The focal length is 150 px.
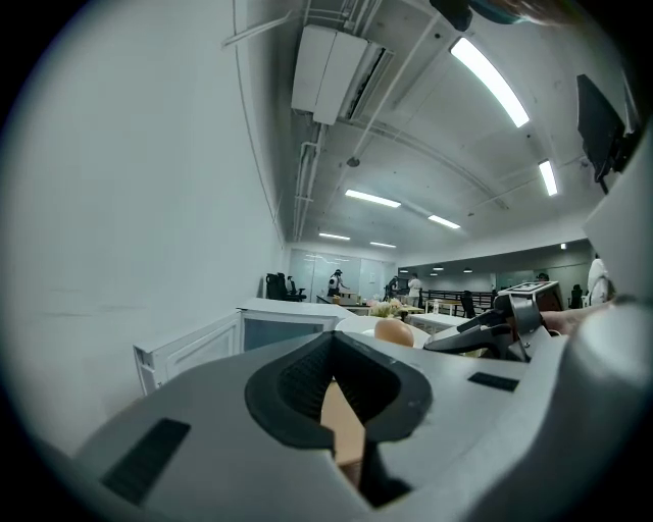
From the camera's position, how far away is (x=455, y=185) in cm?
281.4

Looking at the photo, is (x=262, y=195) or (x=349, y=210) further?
(x=349, y=210)

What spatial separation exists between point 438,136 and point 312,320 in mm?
2966

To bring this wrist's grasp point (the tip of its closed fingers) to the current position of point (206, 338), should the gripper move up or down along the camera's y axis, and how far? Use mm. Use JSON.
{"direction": "down", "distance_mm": 116}

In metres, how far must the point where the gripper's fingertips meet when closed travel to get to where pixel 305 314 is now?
0.437

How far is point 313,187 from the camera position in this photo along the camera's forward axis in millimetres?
3928

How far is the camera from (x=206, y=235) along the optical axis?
2.305 feet

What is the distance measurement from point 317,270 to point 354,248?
5.538ft

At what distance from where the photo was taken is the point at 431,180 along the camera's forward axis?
2.965 metres

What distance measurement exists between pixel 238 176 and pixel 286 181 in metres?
2.655

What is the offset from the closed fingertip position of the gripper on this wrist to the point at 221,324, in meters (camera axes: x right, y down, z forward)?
(-0.276, 0.111, 0.216)

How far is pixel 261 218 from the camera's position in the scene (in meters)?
1.862

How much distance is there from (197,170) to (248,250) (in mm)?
1098

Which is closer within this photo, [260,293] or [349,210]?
[260,293]

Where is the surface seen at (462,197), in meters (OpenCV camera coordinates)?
(3.526, -1.647, 3.118)

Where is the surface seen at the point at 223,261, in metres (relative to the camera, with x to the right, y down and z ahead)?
(-0.744, 0.012, 0.977)

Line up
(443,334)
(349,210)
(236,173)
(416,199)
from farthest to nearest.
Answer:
(349,210)
(416,199)
(236,173)
(443,334)

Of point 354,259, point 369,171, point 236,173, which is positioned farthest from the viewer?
point 354,259

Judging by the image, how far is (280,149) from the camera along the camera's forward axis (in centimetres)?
206.2

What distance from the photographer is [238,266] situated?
1.283 meters

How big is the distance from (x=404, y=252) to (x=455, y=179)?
363.1 centimetres

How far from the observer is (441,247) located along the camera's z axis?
17.970 feet

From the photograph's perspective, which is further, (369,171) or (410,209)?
(410,209)

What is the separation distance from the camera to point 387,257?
601.3 cm

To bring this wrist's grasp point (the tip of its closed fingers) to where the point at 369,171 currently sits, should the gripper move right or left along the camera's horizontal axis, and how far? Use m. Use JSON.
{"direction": "right", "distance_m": 0.919}

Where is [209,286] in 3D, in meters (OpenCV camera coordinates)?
(-0.720, 0.166, 0.793)

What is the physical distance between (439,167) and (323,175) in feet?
8.492
